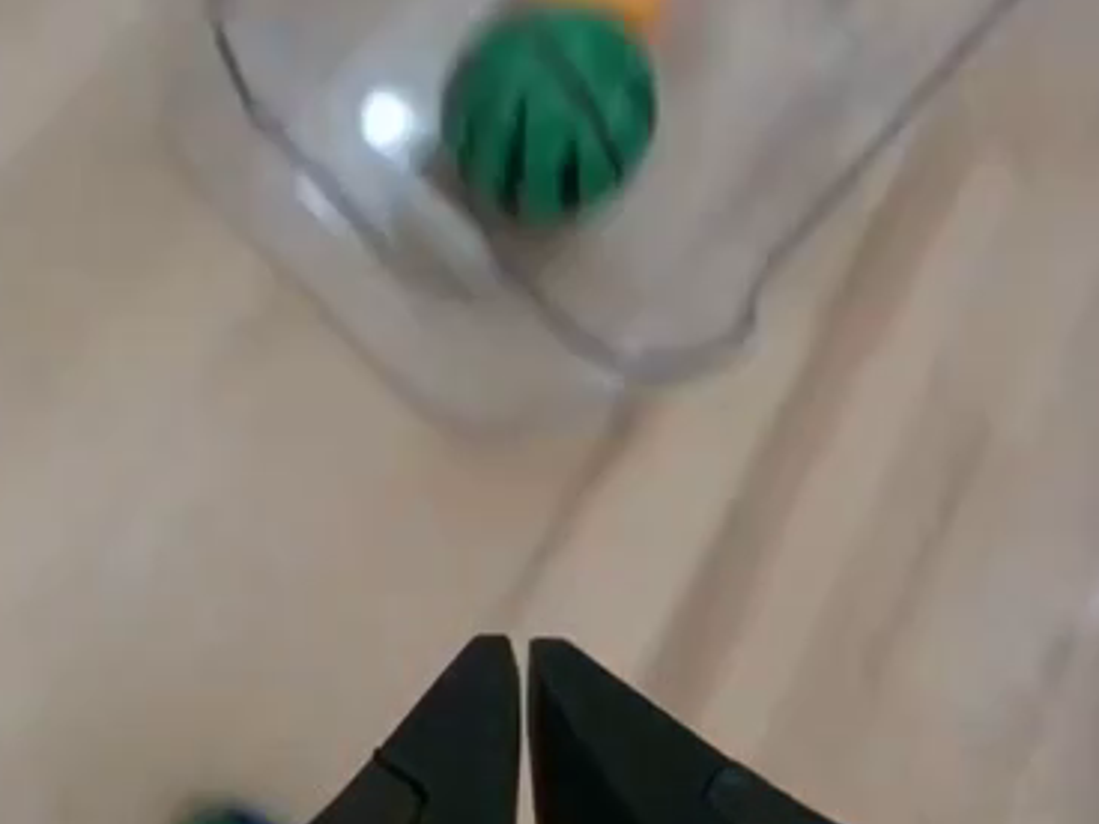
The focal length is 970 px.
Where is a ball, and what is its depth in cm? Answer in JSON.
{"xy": [548, 117], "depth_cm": 25.8}
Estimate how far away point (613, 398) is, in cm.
30.8
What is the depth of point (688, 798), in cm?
6.9
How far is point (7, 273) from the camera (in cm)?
26.4
